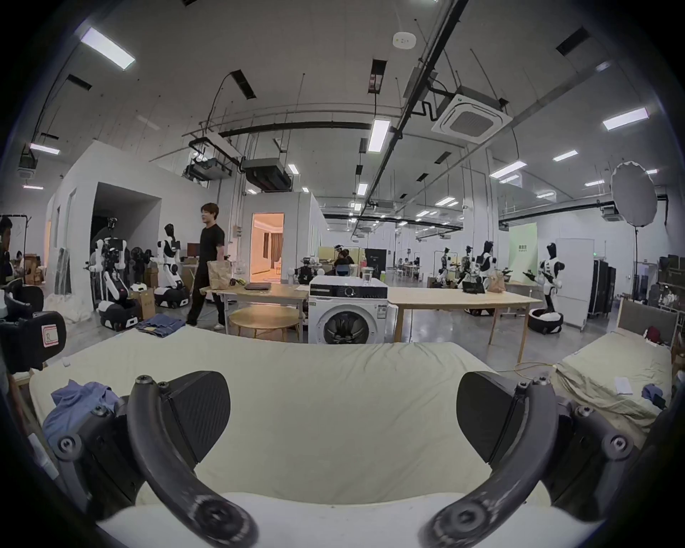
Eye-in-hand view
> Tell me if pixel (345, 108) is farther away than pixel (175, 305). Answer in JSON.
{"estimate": true}
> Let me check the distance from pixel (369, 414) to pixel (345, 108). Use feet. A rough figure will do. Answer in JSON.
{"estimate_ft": 16}
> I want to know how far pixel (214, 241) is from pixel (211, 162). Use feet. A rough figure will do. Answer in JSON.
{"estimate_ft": 12}
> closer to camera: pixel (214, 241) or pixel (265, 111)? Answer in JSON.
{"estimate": "pixel (214, 241)"}
